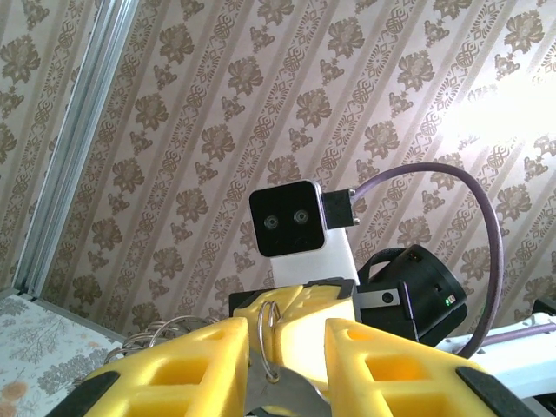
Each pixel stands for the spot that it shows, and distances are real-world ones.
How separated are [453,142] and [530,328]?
39.7 centimetres

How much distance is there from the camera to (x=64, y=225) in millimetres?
704

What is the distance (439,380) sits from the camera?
0.197ft

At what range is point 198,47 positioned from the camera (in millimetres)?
627

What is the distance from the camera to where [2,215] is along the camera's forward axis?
58.9 cm

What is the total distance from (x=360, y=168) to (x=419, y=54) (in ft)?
0.755

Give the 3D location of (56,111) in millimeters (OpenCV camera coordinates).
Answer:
(-404, -176, 604)

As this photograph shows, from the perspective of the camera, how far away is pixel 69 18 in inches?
21.38

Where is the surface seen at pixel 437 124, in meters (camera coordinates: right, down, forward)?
(0.292, -0.157, 0.627)

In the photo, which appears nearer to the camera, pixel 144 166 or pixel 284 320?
pixel 284 320

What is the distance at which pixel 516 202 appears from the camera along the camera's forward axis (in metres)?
0.644

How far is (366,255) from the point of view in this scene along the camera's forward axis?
67.8 cm

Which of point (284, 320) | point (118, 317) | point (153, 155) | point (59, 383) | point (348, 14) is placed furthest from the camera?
point (118, 317)

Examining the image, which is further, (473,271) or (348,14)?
(473,271)

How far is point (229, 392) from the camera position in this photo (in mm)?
67

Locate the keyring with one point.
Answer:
(268, 334)

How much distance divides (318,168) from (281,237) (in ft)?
1.540

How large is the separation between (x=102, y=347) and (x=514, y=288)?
2.656 feet
